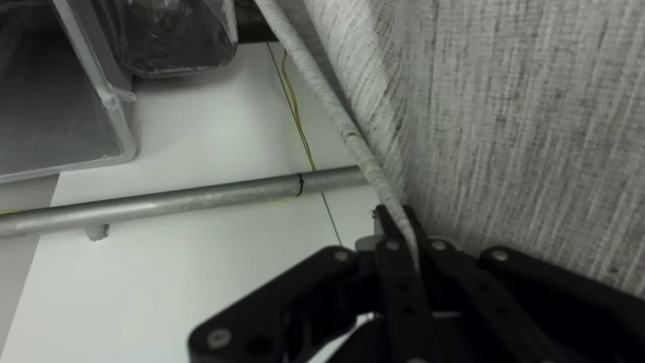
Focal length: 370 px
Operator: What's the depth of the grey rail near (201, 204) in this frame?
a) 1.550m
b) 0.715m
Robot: b
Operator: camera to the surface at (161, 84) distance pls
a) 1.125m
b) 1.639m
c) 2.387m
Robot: a
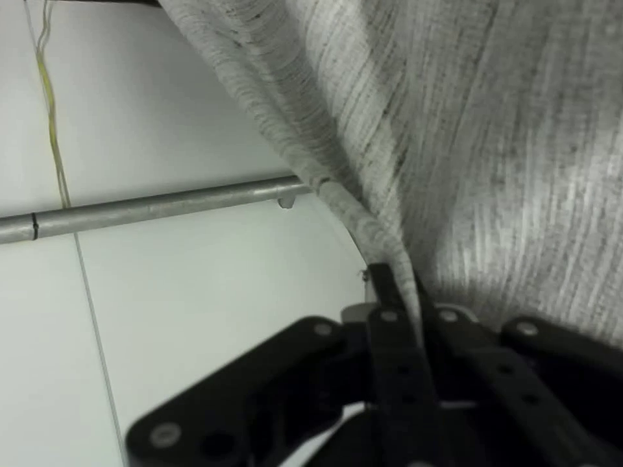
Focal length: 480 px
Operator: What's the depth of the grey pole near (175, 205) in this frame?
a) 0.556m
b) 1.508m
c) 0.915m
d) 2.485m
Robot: c
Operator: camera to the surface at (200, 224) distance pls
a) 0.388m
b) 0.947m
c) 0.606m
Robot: b
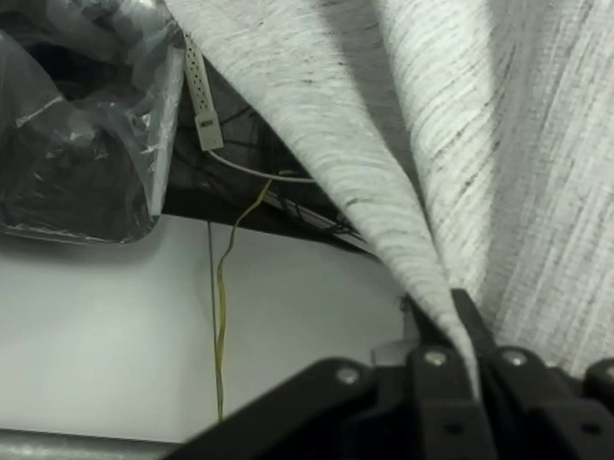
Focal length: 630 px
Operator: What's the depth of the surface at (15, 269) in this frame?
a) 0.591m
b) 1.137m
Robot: b
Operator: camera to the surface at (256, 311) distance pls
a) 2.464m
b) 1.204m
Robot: b
